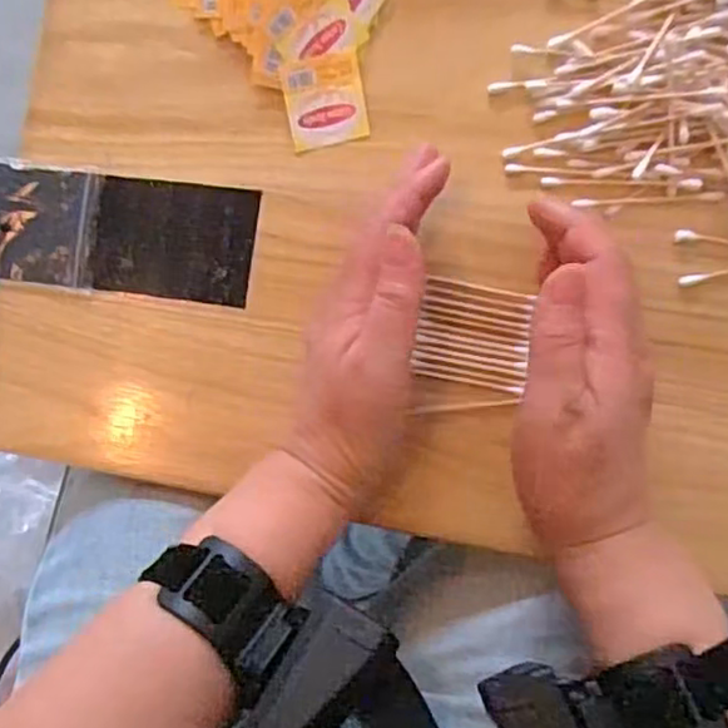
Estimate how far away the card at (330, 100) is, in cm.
40.4
